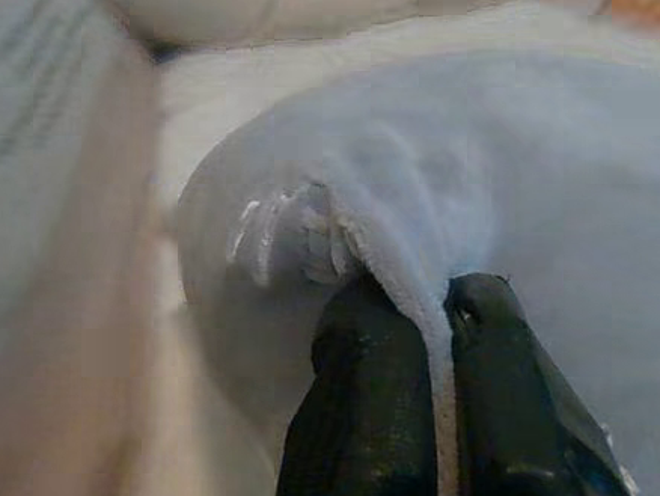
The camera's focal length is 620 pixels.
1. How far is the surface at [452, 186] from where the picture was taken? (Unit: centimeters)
approximately 10.2 cm
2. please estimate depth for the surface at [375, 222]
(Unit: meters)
approximately 0.079 m
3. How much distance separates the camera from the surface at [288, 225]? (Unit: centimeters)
approximately 9.4 cm
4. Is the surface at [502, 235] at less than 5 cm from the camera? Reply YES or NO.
NO
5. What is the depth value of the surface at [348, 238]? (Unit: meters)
approximately 0.082 m
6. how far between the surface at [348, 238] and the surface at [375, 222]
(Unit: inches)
approximately 0.2 in
